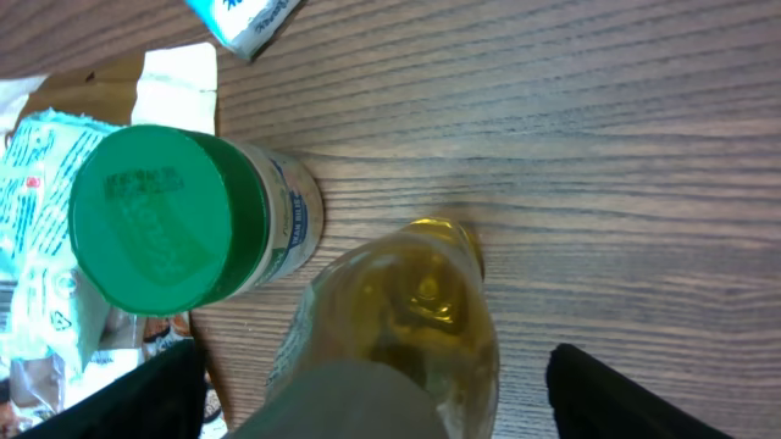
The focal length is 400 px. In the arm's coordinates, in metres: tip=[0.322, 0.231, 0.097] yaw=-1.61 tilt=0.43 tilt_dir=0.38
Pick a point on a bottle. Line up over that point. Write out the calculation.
Bottle: at (392, 311)
Spot straight below the gripper: (426, 280)
Gap right in the picture ~ 0.006 m (measured parallel to the ground, though from here the point appears left of the landing spot)
Gap up in the picture ~ 0.019 m (measured parallel to the ground, though from here the point appears below the landing spot)
Picture right, in the arm's axes = (cos(yaw), sin(yaw)) = (cos(-1.61), sin(-1.61)) = (-0.039, -0.999)
Picture up, in the arm's axes = (-sin(yaw), cos(yaw)) = (0.999, -0.039)
Move = gap right * picture right + gap up * picture up = 0.006 * (-0.039, -0.999) + 0.019 * (0.999, -0.039) = (0.019, -0.007) m
New position = tip + move = (0.322, 0.231) + (0.019, -0.007) = (0.341, 0.224) m
Length of the move = sqrt(0.019**2 + (-0.007)**2) = 0.02025 m
Lined up before the move (within 0.02 m)? 0.02025 >= 0.02, so no
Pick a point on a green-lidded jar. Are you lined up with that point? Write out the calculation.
Green-lidded jar: at (197, 207)
Spot straight below the gripper: (426, 280)
Gap right in the picture ~ -0.067 m
Gap up in the picture ~ 0.036 m
Picture right, in the arm's axes = (cos(yaw), sin(yaw)) = (cos(-1.61), sin(-1.61)) = (-0.039, -0.999)
Picture up, in the arm's axes = (-sin(yaw), cos(yaw)) = (0.999, -0.039)
Move = gap right * picture right + gap up * picture up = -0.067 * (-0.039, -0.999) + 0.036 * (0.999, -0.039) = (0.039, 0.066) m
New position = tip + move = (0.322, 0.231) + (0.039, 0.066) = (0.361, 0.297) m
Length of the move = sqrt(0.039**2 + 0.066**2) = 0.077 m
Lined up (within 0.02 m)? 0.077 >= 0.02, so no
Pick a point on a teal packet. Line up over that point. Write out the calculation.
Teal packet: at (242, 22)
Spot straight below the gripper: (426, 280)
Gap right in the picture ~ -0.086 m
Gap up in the picture ~ 0.124 m
Picture right, in the arm's axes = (cos(yaw), sin(yaw)) = (cos(-1.61), sin(-1.61)) = (-0.039, -0.999)
Picture up, in the arm's axes = (-sin(yaw), cos(yaw)) = (0.999, -0.039)
Move = gap right * picture right + gap up * picture up = -0.086 * (-0.039, -0.999) + 0.124 * (0.999, -0.039) = (0.127, 0.081) m
New position = tip + move = (0.322, 0.231) + (0.127, 0.081) = (0.449, 0.312) m
Length of the move = sqrt(0.127**2 + 0.081**2) = 0.151 m
Lined up before the move (within 0.02 m)? 0.151 >= 0.02, so no
